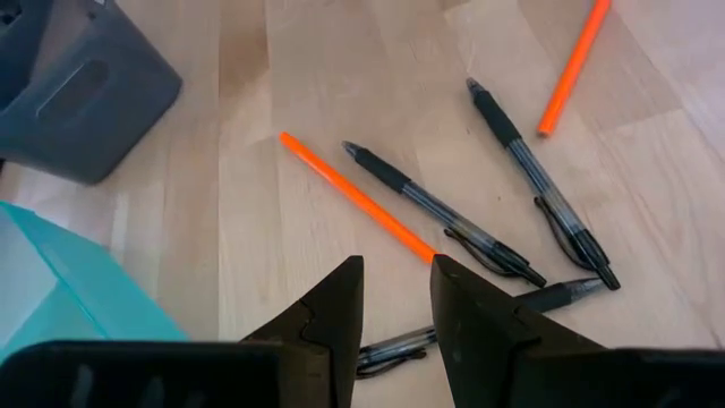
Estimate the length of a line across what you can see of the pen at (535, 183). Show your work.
True size ≈ 13.6 cm
Endpoints: (469, 90), (611, 289)
Size in pixels = sqrt((611 - 469)^2 + (289 - 90)^2) = 244 px
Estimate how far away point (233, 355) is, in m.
0.034
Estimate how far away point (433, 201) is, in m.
0.207
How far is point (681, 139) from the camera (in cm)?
18.6
